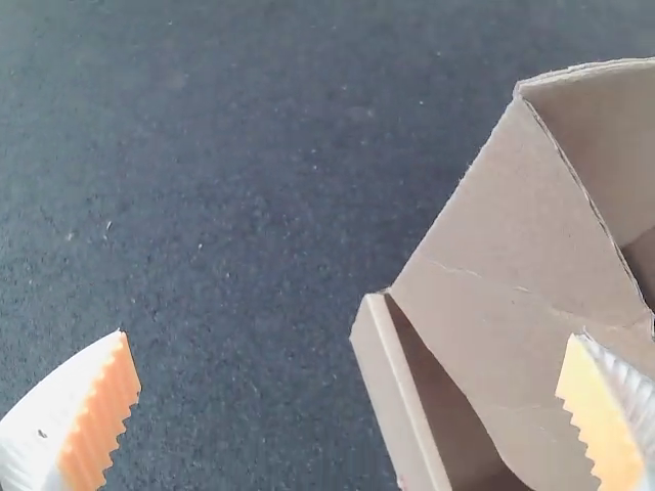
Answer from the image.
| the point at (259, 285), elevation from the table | 0.0in |
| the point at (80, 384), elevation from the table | 6.3in |
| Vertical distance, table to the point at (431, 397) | 3.3in |
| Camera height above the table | 10.7in |
